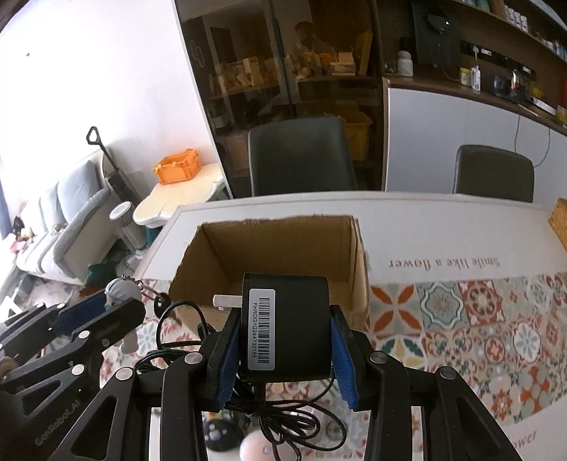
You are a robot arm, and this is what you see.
Input: Judge whether pixel [208, 424] lies more than 20 centimeters away from the camera. True or false?
Output: true
Input: Depth-wise, how much farther is pixel [356, 80] than pixel [107, 282]? Answer in centimeters. Just the number.
Output: 44.2
Input: Checking: how far is pixel [129, 341] from my camera right now? Answer in centimeters. Just the number.
Output: 13.0
